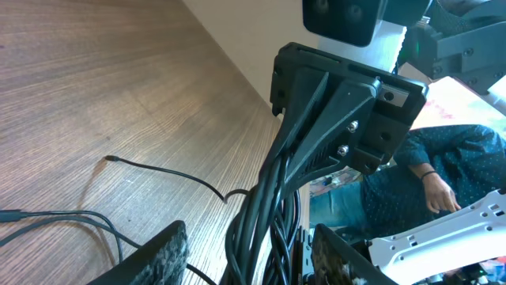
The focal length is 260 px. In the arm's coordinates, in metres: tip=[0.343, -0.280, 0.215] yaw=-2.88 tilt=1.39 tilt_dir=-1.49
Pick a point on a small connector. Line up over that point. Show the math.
Small connector: pixel (14, 214)
Where the gripper would land: (227, 246)
Gap right in the picture ≈ -0.071 m
Gap up in the picture ≈ 0.077 m
Picture right, in the arm's axes = (cos(yaw), sin(yaw)) = (cos(-2.88), sin(-2.88)) = (-0.966, -0.259)
Picture up, in the arm's axes = (-sin(yaw), cos(yaw)) = (0.259, -0.966)
Move = gap right · picture right + gap up · picture up = -0.071 · (-0.966, -0.259) + 0.077 · (0.259, -0.966) = (0.089, -0.056) m
New position = tip + move = (0.343, -0.280) + (0.089, -0.056) = (0.432, -0.336) m
Distance to move = √(0.089² + (-0.056)²) = 0.105 m
Lined up before the move (within 0.02 m)? 0.105 ≥ 0.02, so no
